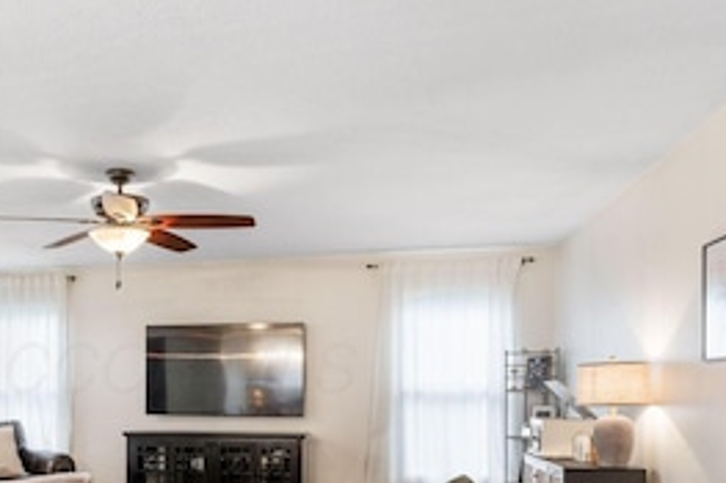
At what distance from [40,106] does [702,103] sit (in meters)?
2.75

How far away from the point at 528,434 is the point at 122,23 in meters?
4.35

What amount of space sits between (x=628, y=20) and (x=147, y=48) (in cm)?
159

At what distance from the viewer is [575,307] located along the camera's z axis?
20.4 ft

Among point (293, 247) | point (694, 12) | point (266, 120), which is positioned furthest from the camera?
point (293, 247)

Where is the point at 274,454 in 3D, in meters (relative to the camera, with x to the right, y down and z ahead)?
(-0.76, 1.82, 6.53)

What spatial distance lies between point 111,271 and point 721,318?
5.05 metres

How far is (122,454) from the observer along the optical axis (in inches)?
266

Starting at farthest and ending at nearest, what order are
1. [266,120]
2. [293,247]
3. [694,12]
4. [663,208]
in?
[293,247] → [663,208] → [266,120] → [694,12]

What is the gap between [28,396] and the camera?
266 inches

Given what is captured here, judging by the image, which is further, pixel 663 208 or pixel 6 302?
pixel 6 302

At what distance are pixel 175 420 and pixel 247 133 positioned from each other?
3.91 metres

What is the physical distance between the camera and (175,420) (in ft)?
22.4

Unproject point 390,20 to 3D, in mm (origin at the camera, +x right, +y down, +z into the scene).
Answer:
(53, -702, 2792)

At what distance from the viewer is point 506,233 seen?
631 centimetres

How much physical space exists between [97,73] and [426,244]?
4038 millimetres

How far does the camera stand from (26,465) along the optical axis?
20.2 feet

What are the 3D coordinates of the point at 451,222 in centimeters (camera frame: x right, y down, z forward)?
(55, -10, 586)

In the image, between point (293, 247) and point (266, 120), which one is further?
point (293, 247)

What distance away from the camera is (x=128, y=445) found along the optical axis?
21.2ft

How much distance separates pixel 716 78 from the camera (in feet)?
11.5

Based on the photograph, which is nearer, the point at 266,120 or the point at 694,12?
the point at 694,12

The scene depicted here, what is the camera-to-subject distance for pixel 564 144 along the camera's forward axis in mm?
4227
